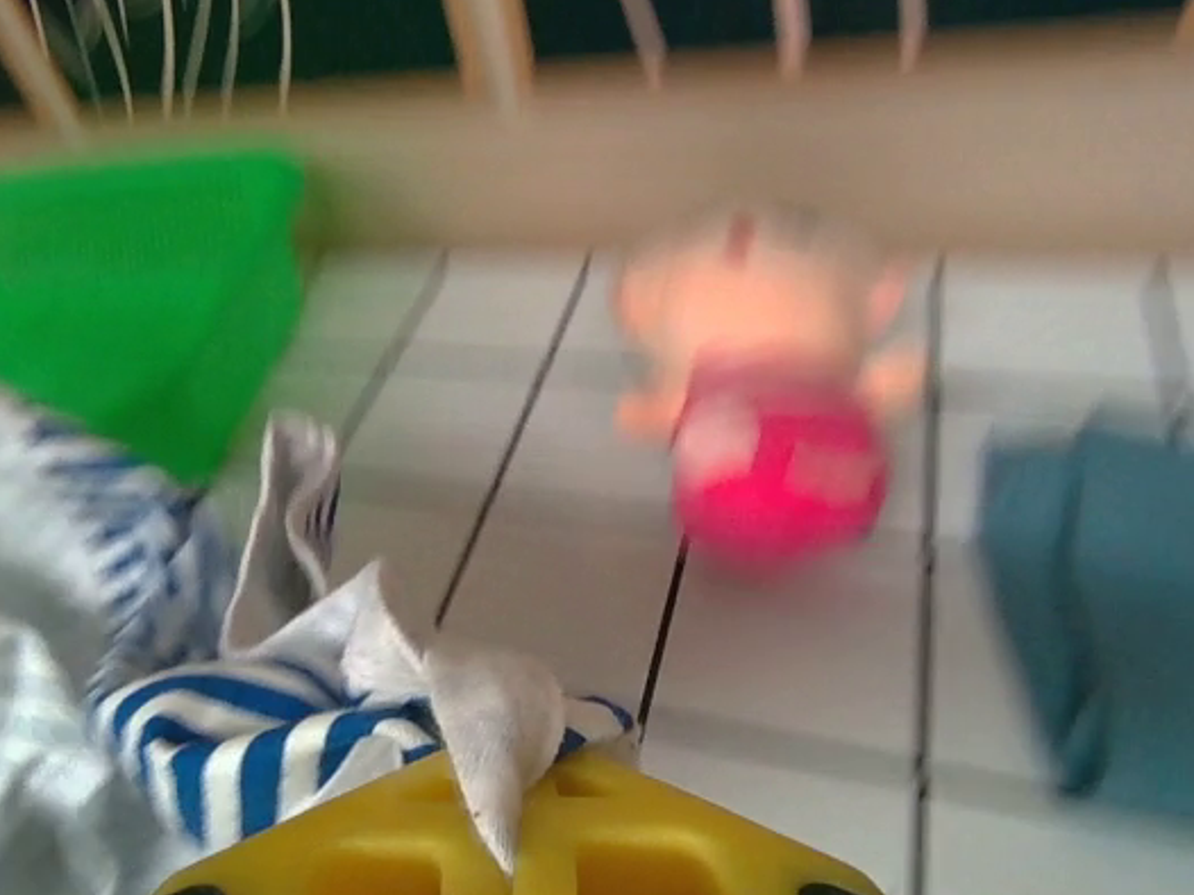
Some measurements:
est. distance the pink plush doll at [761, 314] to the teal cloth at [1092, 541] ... 6.1 inches
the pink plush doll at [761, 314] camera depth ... 14.8 inches
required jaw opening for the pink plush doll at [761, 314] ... 4.6 inches
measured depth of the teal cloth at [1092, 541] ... 13.6 inches
